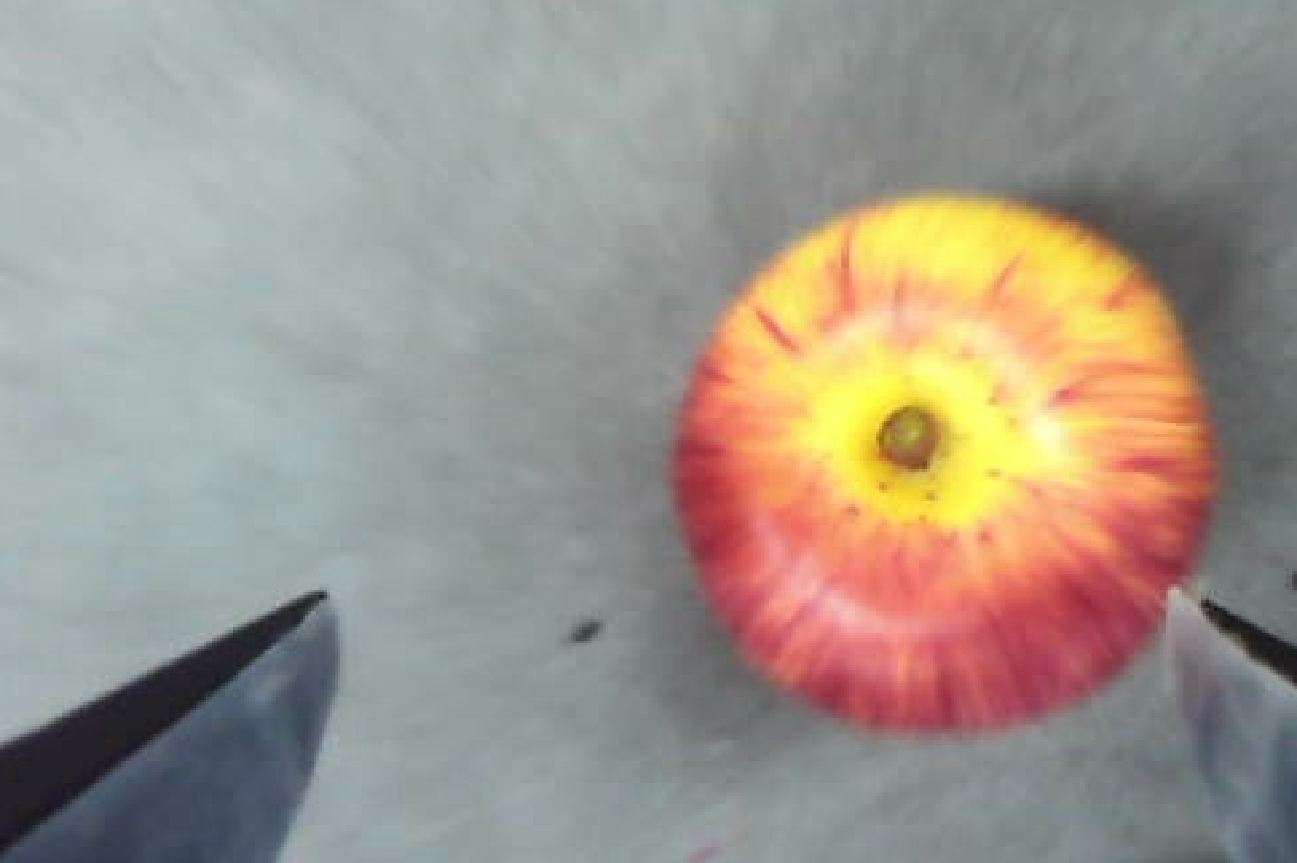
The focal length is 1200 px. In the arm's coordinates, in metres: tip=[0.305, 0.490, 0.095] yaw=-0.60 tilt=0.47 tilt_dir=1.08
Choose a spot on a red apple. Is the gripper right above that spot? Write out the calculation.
Red apple: at (941, 456)
Spot straight below the gripper: (773, 615)
Gap right in the image: about 0.019 m
Gap up in the image: about 0.019 m
Image right, in the arm's axes = (cos(yaw), sin(yaw)) = (cos(-0.60), sin(-0.60)) = (0.825, -0.565)
Image up, in the arm's axes = (-sin(yaw), cos(yaw)) = (0.565, 0.825)
Move = gap right * image right + gap up * image up = 0.019 * (0.825, -0.565) + 0.019 * (0.565, 0.825) = (0.026, 0.005) m
Goal = tip + move = (0.305, 0.490) + (0.026, 0.005) = (0.331, 0.495) m
Length of the move = sqrt(0.026^2 + 0.005^2) = 0.026 m
Lined up (within 0.02 m)? 0.026 >= 0.02, so no
